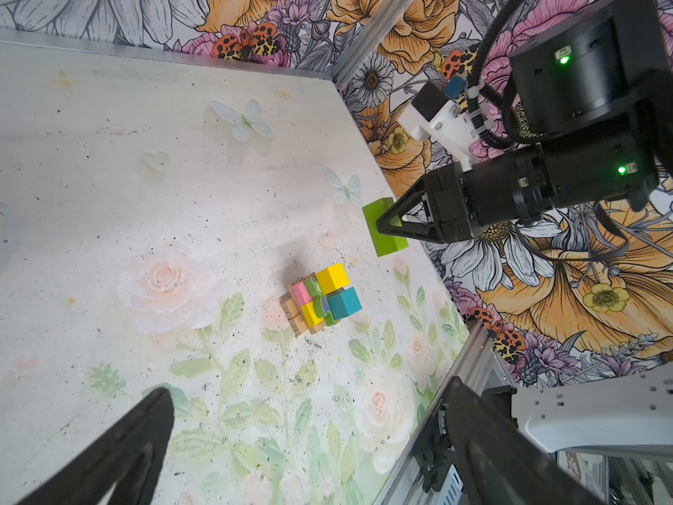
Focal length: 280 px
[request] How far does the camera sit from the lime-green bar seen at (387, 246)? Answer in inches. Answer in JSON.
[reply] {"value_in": 14}
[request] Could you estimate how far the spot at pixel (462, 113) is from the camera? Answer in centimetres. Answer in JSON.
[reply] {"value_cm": 28}
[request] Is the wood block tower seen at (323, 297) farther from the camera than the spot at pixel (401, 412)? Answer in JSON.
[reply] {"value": false}
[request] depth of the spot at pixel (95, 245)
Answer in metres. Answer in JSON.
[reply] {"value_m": 0.30}
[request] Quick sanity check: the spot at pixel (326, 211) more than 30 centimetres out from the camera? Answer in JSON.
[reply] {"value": true}
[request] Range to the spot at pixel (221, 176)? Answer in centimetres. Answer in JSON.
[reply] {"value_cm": 43}
